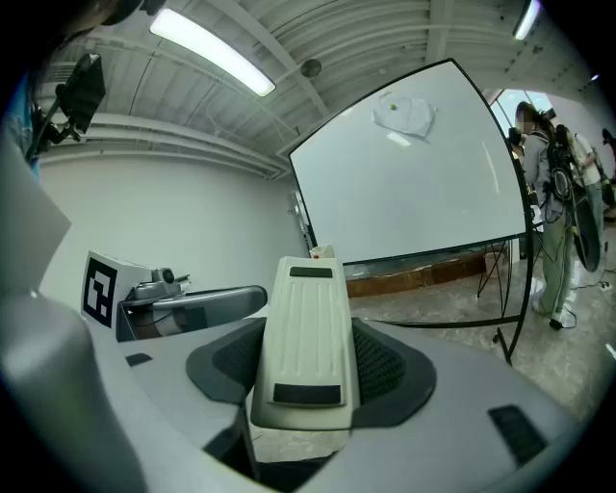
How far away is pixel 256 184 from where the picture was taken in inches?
98.75

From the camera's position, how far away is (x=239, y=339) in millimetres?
60

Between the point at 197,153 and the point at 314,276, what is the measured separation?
2282 millimetres

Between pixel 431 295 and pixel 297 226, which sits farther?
pixel 297 226

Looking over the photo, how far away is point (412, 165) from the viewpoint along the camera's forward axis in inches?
21.42

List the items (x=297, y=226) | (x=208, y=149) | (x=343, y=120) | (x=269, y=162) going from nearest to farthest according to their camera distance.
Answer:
(x=343, y=120) < (x=208, y=149) < (x=269, y=162) < (x=297, y=226)

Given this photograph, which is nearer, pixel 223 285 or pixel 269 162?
pixel 223 285

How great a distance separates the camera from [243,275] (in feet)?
6.707

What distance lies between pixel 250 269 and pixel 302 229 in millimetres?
1714

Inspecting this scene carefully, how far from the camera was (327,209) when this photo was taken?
3.005ft

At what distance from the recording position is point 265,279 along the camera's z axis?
92.83 inches

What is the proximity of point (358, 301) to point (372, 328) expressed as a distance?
223.4cm

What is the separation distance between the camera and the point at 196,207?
1.581 meters

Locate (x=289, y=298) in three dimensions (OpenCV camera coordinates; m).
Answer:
(-0.013, 0.034, 0.092)

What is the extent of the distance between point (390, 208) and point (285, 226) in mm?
2524

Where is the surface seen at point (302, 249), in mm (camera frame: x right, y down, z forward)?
(-145, 83, 3391)

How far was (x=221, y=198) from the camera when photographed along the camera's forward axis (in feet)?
6.243

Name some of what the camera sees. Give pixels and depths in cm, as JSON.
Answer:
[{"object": "whiteboard", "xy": [414, 183], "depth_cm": 56.3}, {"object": "eraser", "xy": [304, 347], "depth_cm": 7.3}]
